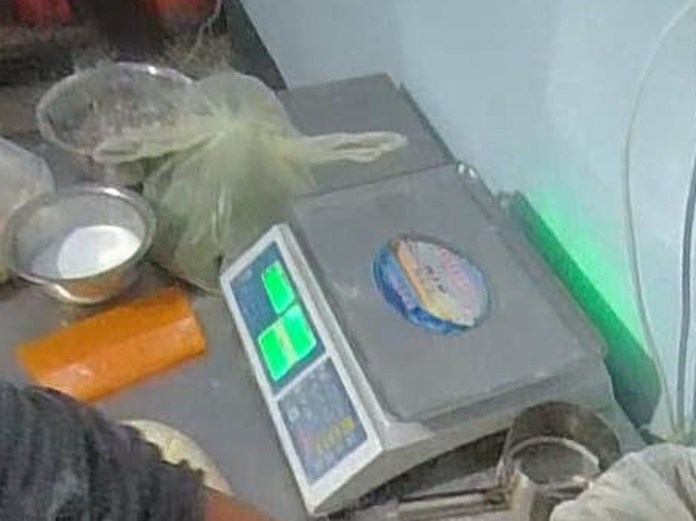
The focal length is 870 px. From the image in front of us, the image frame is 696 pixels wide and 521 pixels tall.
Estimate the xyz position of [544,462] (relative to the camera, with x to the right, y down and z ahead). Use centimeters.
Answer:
(19.9, 20.4, 85.5)

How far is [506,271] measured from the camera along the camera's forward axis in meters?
0.906

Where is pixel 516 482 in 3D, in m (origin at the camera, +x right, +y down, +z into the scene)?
(0.163, 0.216, 0.821)

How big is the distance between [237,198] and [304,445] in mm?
327

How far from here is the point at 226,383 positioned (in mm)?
956

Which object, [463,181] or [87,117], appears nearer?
[463,181]

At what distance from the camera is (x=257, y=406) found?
3.029 feet

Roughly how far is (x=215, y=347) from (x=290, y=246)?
0.493ft

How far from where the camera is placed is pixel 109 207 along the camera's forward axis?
1.081m

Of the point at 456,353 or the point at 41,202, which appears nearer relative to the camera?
the point at 456,353

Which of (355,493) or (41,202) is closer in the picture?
(355,493)

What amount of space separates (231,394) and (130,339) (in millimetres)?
141

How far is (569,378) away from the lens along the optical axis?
830 mm

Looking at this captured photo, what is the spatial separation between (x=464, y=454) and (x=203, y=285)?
377 mm

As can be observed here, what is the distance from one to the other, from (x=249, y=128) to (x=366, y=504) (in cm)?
47.2

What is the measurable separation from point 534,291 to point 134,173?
0.551m

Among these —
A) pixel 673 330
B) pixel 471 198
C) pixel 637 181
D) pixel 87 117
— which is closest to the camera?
pixel 637 181

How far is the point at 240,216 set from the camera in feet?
3.365

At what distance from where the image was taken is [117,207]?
108.2cm

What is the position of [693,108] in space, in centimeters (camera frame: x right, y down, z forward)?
(28.5, -12.5, 71.1)

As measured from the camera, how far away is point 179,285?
41.53 inches

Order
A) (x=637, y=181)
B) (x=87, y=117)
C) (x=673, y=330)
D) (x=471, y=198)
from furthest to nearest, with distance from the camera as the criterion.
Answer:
(x=87, y=117) > (x=471, y=198) > (x=673, y=330) > (x=637, y=181)

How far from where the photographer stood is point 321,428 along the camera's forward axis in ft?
2.777
